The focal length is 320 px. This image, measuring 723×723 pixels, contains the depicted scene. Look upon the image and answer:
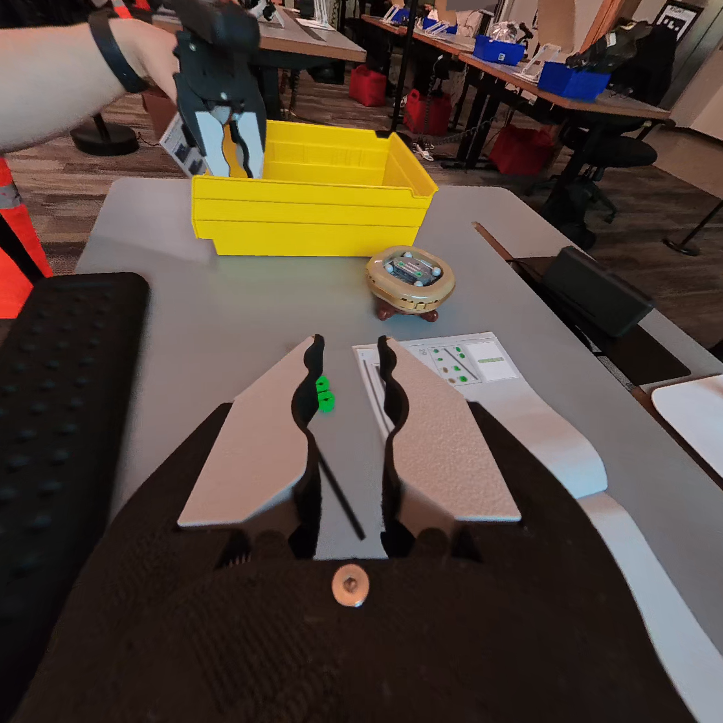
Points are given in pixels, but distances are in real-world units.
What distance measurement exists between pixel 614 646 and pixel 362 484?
21.4 centimetres

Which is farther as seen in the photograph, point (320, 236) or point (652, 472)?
point (320, 236)

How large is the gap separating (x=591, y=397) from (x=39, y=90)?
2.182 feet

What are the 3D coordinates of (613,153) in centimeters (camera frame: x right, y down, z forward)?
(169.7, -140.6, 218.0)

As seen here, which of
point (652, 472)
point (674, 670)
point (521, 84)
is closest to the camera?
point (674, 670)

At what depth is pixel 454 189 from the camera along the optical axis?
666 mm

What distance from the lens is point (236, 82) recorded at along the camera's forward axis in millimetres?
349

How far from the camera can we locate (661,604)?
0.736 feet

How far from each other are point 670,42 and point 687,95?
485.0 cm

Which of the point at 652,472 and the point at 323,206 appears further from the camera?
the point at 323,206

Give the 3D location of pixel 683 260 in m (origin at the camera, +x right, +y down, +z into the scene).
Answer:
(2.279, -0.719, 2.297)

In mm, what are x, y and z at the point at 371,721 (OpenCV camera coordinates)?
(1, 43, 38)

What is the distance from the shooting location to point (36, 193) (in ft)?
5.586

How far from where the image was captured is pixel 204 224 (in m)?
0.372

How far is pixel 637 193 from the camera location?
312.6 cm

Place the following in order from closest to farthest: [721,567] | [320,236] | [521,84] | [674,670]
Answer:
1. [674,670]
2. [721,567]
3. [320,236]
4. [521,84]

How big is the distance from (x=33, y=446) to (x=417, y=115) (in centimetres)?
399.6

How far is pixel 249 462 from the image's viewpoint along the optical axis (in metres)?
0.075

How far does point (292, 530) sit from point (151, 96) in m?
3.087

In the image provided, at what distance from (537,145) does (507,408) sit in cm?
338.8

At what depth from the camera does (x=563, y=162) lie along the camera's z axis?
3360 mm

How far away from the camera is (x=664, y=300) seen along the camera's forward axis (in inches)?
75.21

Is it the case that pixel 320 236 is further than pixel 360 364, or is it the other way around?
pixel 320 236
